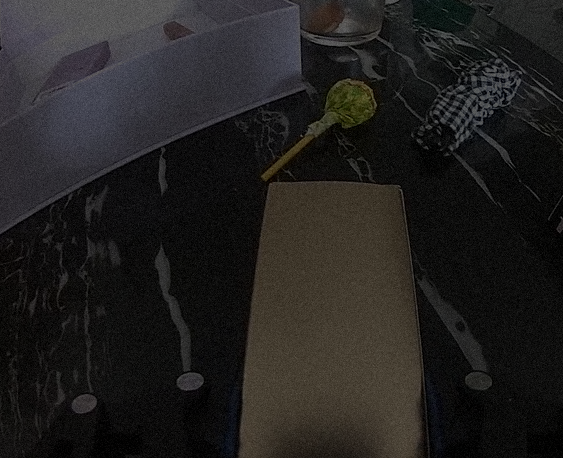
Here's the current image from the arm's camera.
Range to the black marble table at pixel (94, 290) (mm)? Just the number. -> 148
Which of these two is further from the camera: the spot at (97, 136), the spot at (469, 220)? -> spot at (97, 136)
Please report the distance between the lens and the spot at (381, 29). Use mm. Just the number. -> 283
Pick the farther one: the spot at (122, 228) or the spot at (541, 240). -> spot at (122, 228)
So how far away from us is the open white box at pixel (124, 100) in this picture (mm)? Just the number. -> 171
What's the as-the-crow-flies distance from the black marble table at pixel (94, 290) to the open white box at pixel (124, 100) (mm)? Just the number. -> 96
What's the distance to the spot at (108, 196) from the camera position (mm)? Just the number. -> 183
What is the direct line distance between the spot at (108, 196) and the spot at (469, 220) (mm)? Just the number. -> 183
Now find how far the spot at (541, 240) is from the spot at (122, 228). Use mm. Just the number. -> 199
